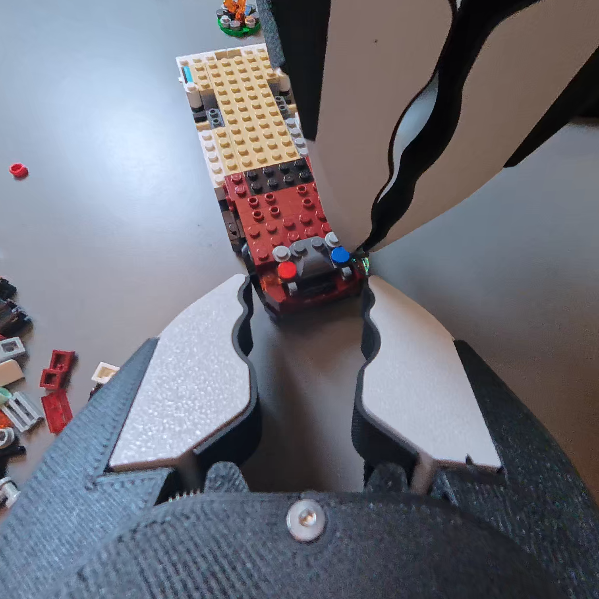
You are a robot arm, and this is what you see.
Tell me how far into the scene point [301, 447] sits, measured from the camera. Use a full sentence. Point [301, 447] has a depth from the camera of 13.5 cm.
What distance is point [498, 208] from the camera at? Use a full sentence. The range from the camera to point [498, 208] is 18.5 cm.
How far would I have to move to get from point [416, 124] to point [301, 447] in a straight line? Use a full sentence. The segment joining point [416, 124] and point [301, 447] has a length of 20.6 cm.
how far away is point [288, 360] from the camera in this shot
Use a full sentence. The camera sees point [288, 360] at a depth of 14.9 cm.
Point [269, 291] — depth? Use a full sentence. In camera coordinates, point [269, 291] has a depth of 13.6 cm.
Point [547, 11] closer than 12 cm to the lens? Yes
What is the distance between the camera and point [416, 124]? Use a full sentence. Point [416, 124] lies at roughly 20.8 cm from the camera.
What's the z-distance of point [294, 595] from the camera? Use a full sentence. From the viewpoint of this photo, point [294, 595] is 4.2 cm away.
